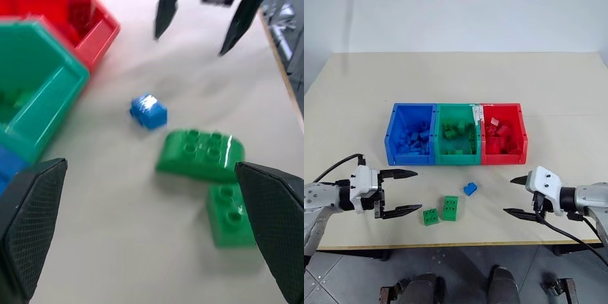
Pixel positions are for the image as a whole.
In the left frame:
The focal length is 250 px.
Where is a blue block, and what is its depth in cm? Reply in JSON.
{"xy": [148, 111], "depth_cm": 22.6}
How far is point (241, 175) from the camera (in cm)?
9.9
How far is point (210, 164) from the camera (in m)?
0.172
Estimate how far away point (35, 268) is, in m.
0.069
